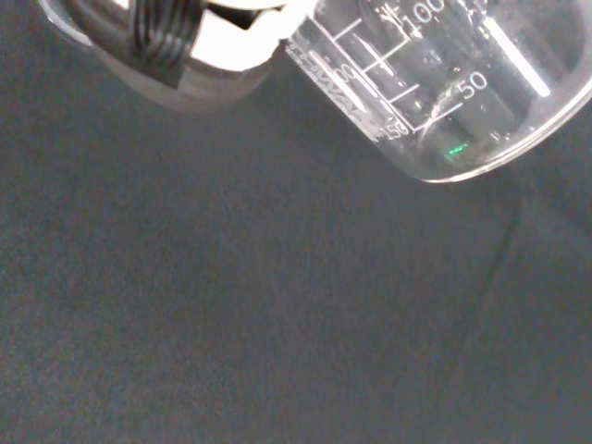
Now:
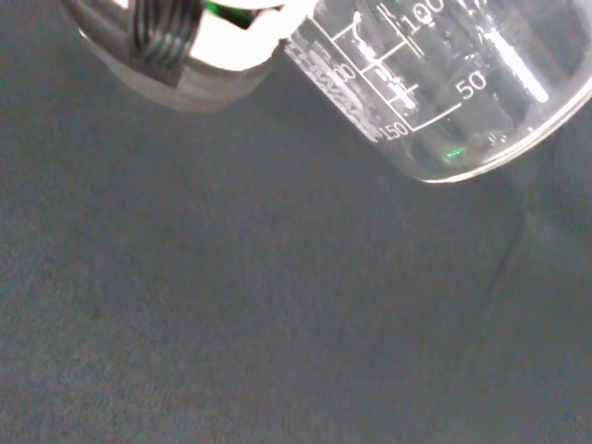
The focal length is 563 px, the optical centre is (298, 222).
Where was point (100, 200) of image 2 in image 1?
[74, 191]
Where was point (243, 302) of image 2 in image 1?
[228, 295]
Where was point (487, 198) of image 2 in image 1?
[484, 186]
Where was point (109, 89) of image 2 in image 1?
[81, 76]
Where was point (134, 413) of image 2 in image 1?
[115, 413]
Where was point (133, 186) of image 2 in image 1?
[109, 176]
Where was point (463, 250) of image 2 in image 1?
[460, 240]
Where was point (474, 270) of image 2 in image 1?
[472, 261]
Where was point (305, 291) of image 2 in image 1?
[294, 284]
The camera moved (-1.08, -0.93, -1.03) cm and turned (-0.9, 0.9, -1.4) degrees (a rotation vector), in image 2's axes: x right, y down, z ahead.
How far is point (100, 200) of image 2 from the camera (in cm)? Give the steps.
In image 1: (74, 191)
Lens distortion: small
Without the rotation = (74, 191) rotated by (0.9, -0.9, 1.4) degrees = (64, 176)
Disparity in x = 64 - 100 = -36 px
Pixels from centre = 64 - 298 = -234 px
Depth = (focal length × move right - pixels from centre × move ahead) / disparity = (563 × (-1.08) - (-234) × (-1.03)) / (-36) = (-608.04 - 241.02) / (-36) = -849.06 / (-36) = 23.6 cm
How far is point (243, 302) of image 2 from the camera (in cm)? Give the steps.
In image 1: (228, 295)
Lens distortion: small
Without the rotation = (228, 295) rotated by (0.9, -0.9, 1.4) degrees = (217, 284)
Disparity in x = 217 - 243 = -26 px
Pixels from centre = 217 - 298 = -81 px
Depth = (focal length × move right - pixels from centre × move ahead) / disparity = (563 × (-1.08) - (-81) × (-1.03)) / (-26) = (-608.04 - 83.43) / (-26) = -691.47 / (-26) = 26.6 cm
